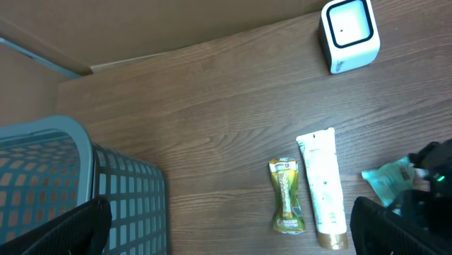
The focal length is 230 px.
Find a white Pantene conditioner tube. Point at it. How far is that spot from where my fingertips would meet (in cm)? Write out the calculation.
Where the fingertips would meet: pixel (224, 209), depth ≈ 9.5 cm
White Pantene conditioner tube: pixel (316, 142), depth ≈ 44.5 cm
Forward = object depth − fingertip depth = 44.5 − 9.5 = 35.0 cm
Right of the fingertips ≈ 17.4 cm
Down from the fingertips ≈ -0.5 cm
Total distance = √(forward² + right² + down²) = √(35.0² + 17.4² + (-0.5)²) = 39.1 cm
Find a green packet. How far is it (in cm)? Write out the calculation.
Position in the image: (287, 220)
Edges: (284, 158), (289, 233)
Size in the image = √((289 − 284)² + (233 − 158)²) = 75 px
Real size ≈ 13.1 cm
Depth = focal length × real size ÷ size in the image = 230 × 13.1 ÷ 75 = 40.2 cm
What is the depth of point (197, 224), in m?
0.498
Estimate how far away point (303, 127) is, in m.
0.488
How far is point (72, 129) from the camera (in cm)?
28.5
